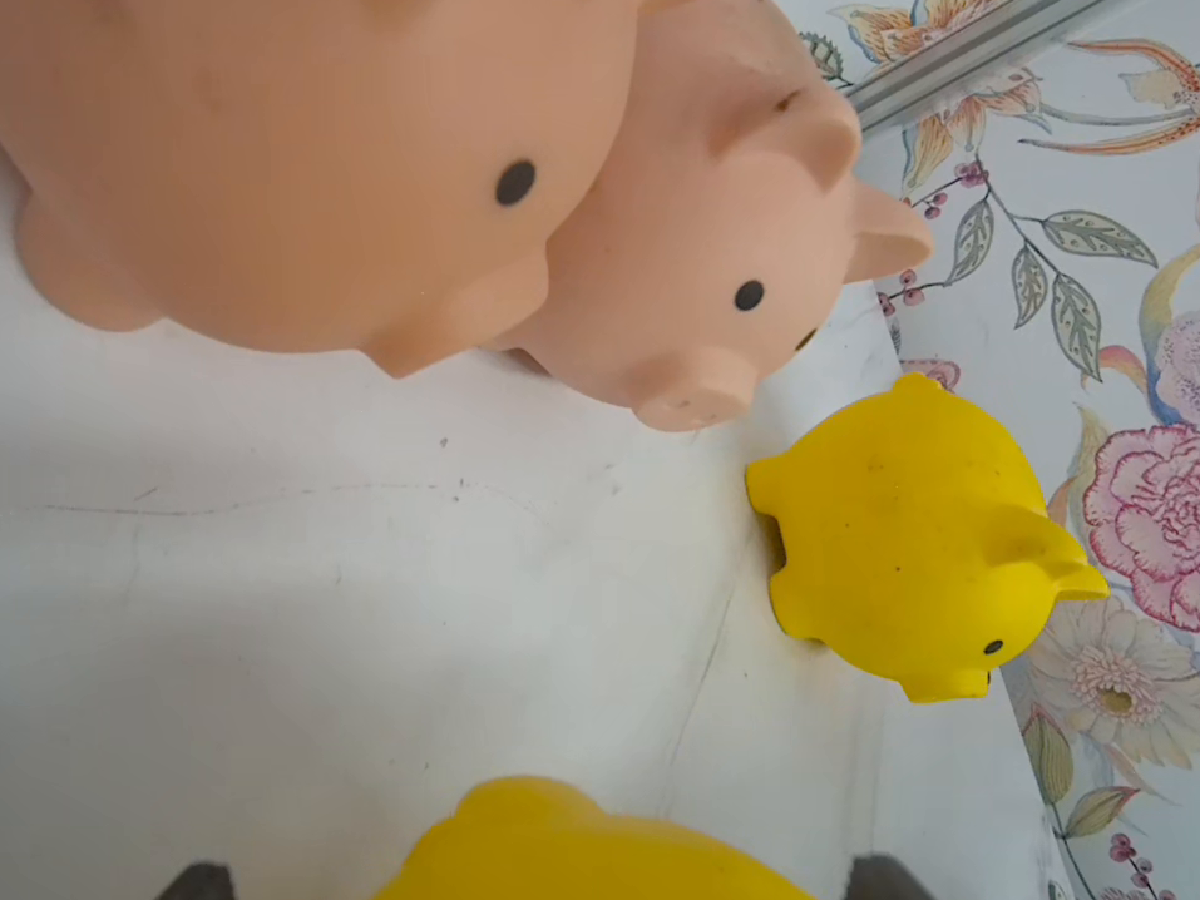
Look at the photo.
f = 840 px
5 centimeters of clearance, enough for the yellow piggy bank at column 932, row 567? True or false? false
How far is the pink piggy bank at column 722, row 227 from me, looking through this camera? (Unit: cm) The pink piggy bank at column 722, row 227 is at a depth of 18.7 centimeters.
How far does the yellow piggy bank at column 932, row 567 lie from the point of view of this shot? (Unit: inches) The camera is separated from the yellow piggy bank at column 932, row 567 by 11.9 inches.
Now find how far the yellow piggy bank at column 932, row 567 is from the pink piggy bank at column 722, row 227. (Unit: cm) From the pink piggy bank at column 722, row 227 to the yellow piggy bank at column 932, row 567 it is 17.7 centimeters.
